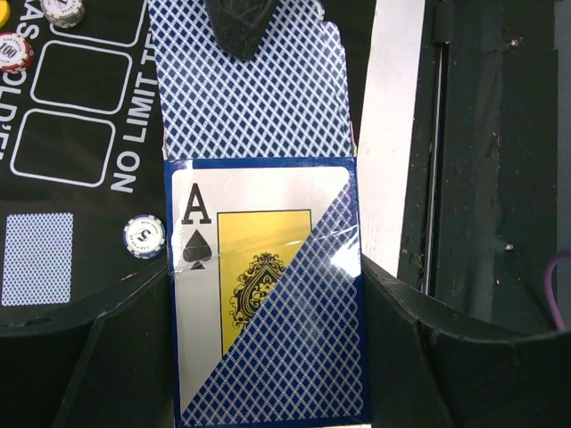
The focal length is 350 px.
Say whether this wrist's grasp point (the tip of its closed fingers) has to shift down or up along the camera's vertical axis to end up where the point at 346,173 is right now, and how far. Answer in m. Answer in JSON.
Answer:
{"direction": "up", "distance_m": 0.033}

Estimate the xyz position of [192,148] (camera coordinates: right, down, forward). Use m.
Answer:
(-0.030, -0.023, 0.117)

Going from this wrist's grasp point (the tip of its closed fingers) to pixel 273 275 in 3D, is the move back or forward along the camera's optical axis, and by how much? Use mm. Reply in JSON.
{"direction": "back", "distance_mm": 34}

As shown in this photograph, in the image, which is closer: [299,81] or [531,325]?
[299,81]

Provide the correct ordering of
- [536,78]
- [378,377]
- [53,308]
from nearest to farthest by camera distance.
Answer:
[378,377] < [53,308] < [536,78]

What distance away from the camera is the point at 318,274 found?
0.384 feet

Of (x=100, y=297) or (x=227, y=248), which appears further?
(x=227, y=248)

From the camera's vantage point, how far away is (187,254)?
0.112 m

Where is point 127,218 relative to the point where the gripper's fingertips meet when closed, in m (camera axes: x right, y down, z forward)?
(-0.151, -0.016, 0.200)

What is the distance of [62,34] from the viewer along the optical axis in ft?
1.221

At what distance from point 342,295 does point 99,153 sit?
33.8 cm

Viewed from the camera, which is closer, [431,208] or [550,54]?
[431,208]

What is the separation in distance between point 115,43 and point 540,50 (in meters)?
0.490

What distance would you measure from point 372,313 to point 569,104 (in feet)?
1.567

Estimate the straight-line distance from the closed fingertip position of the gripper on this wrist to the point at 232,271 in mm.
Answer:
37

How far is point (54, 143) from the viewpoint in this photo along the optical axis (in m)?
0.355

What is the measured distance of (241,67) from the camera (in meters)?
0.123

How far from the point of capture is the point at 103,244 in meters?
0.344

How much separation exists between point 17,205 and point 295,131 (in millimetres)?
347

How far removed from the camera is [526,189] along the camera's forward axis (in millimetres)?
386

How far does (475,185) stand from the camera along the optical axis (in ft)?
1.258

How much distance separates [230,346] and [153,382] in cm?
3.8

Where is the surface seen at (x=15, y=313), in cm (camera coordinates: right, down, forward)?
(-25.4, 9.0, 32.8)

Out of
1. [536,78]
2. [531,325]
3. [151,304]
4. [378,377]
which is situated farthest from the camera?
[536,78]

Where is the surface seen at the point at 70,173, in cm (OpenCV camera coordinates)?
(-21.5, -4.5, 35.1)

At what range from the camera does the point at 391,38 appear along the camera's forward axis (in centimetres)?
40.4
